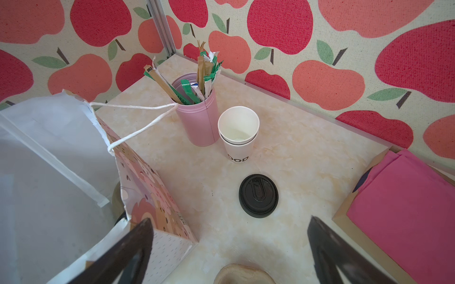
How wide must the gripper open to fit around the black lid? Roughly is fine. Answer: 0.09 metres
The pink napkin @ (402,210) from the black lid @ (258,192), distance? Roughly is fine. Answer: 0.27 metres
